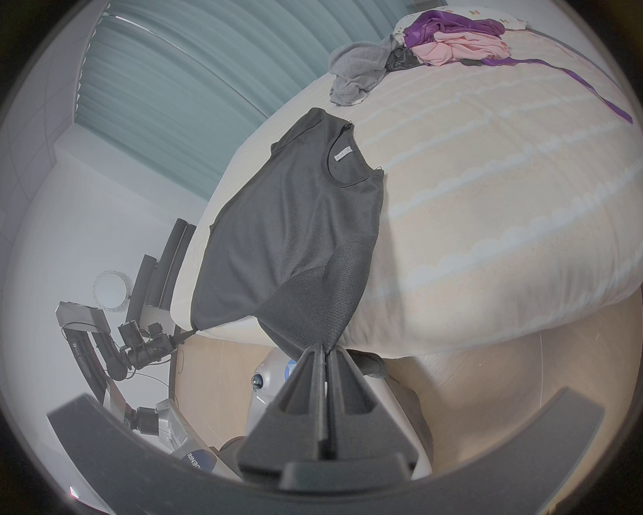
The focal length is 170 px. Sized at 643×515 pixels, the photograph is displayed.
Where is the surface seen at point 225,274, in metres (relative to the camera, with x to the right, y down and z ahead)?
(-0.200, 0.035, 0.334)

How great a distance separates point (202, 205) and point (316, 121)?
266.5 centimetres

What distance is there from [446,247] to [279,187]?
0.301m

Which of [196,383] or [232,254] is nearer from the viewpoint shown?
[232,254]

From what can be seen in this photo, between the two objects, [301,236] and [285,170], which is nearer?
[301,236]

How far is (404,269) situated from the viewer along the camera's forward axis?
146mm

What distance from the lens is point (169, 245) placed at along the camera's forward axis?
1.799m

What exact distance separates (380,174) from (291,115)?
73.2 cm

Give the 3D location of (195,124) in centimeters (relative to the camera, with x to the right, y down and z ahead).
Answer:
(-130.6, -137.6, 127.8)

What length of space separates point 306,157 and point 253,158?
50.0 cm

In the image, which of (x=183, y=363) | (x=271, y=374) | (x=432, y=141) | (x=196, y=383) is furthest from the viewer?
(x=183, y=363)

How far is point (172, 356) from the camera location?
168.4 centimetres

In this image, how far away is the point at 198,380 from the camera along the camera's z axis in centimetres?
118.8

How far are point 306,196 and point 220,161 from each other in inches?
85.73

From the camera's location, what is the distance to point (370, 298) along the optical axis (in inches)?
6.16

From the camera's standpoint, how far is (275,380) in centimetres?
37.7

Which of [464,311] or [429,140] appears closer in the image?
[464,311]

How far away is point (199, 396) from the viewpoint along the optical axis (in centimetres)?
109.9

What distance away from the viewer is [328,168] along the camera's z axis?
263 millimetres

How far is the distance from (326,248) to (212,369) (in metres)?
1.533

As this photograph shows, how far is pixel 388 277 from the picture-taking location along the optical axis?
153 mm

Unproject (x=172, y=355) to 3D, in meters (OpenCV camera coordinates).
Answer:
(-1.995, 1.315, 1.684)

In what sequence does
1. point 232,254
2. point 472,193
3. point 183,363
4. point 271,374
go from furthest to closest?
1. point 183,363
2. point 271,374
3. point 232,254
4. point 472,193
